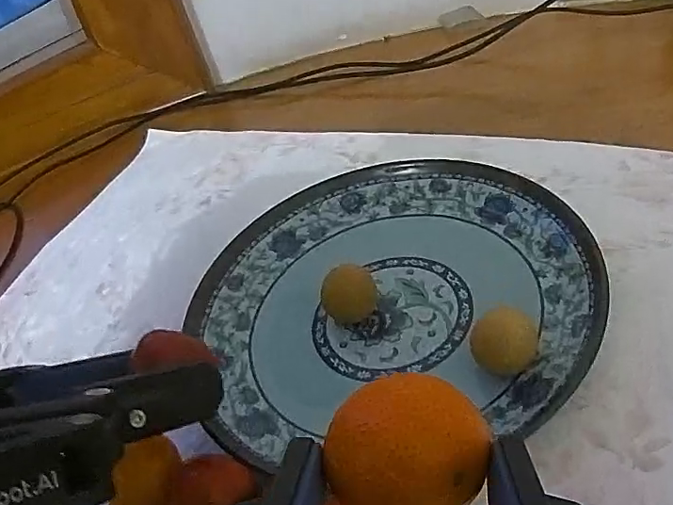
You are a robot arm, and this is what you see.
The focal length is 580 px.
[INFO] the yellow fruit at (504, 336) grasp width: 2.4 cm
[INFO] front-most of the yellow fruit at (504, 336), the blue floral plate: The yellow fruit
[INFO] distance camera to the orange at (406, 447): 11.0 cm
